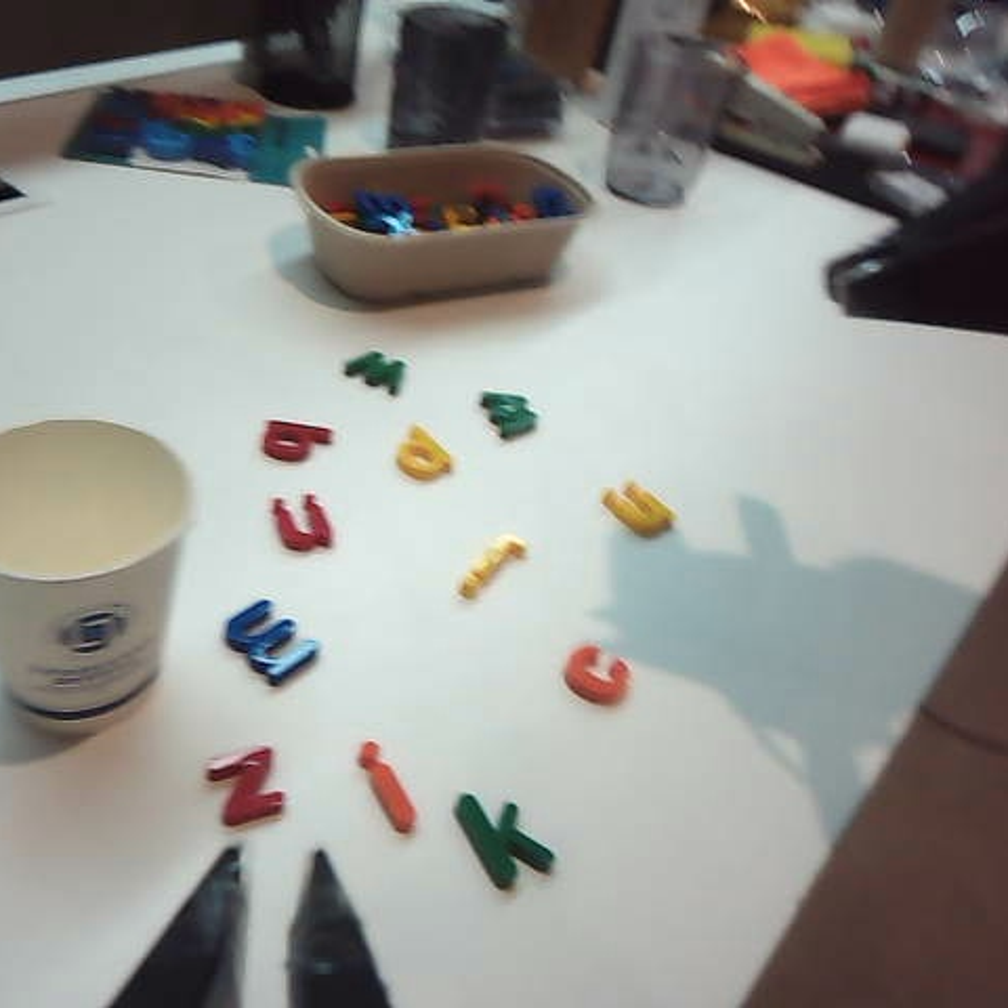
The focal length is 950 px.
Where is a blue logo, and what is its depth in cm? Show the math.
Location: (93, 628)
Edges: (62, 642), (124, 621)
Apparent size = √((124 - 62)² + (642 - 621)²) = 65 px
True size ≈ 1.8 cm
Depth = focal length × true size / apparent size = 950 × 1.8 / 65 = 26.3 cm
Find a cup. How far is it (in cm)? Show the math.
Location: (61, 513)
Edges: (33, 424), (138, 694)
Apparent size = √((138 - 33)² + (694 - 424)²) = 290 px
True size ≈ 9.3 cm
Depth = focal length × true size / apparent size = 950 × 9.3 / 290 = 30.5 cm
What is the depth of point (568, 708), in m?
0.35
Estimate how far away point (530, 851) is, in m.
0.30
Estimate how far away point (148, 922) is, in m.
0.27
